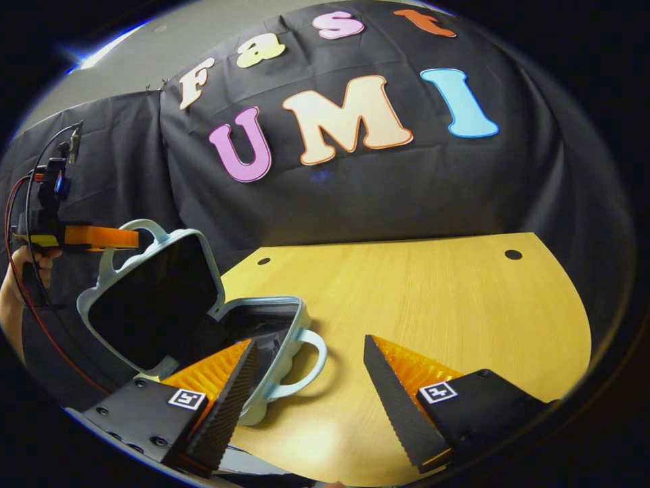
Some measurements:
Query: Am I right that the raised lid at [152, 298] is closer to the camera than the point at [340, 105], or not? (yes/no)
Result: Yes
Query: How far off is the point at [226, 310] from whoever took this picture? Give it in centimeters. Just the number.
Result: 44.4
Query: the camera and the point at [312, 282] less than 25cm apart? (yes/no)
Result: No
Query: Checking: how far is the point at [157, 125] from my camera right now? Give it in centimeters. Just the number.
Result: 72.8
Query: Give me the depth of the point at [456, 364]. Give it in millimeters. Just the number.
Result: 259
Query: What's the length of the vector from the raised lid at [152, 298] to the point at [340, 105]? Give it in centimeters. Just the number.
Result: 76.0
